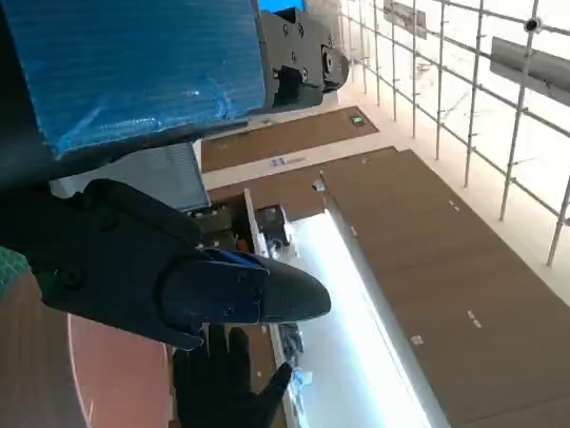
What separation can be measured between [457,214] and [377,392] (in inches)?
60.01

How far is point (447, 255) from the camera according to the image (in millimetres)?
2875

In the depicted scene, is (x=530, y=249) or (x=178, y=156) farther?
(x=530, y=249)

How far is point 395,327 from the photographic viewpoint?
2533mm

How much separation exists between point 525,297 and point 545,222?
87.2 centimetres

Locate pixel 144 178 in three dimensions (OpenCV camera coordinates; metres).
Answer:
(-0.354, -0.089, 1.035)

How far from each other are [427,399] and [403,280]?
759mm

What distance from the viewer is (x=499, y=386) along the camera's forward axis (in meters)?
2.12

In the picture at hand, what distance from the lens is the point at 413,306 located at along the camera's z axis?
2.58 m

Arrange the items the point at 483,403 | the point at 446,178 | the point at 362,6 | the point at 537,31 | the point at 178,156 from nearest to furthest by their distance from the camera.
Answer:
the point at 178,156, the point at 483,403, the point at 537,31, the point at 446,178, the point at 362,6

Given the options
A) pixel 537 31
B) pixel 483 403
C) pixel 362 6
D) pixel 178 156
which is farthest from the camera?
pixel 362 6

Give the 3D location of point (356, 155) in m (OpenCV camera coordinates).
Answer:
(0.704, -0.577, 4.078)

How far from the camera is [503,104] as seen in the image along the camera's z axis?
327.8cm

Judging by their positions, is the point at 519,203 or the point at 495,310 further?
the point at 519,203

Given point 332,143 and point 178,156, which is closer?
point 178,156

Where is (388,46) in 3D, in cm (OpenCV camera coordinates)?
(119.4, -193.4, 473.7)

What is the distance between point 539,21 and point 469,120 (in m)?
1.09

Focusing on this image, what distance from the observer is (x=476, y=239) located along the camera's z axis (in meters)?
2.96

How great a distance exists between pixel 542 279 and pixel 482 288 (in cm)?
39.5

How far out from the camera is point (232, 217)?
3.69 meters

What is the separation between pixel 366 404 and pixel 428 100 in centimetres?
310.8

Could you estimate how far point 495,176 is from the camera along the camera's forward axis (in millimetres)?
3495

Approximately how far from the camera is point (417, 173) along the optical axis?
12.167ft
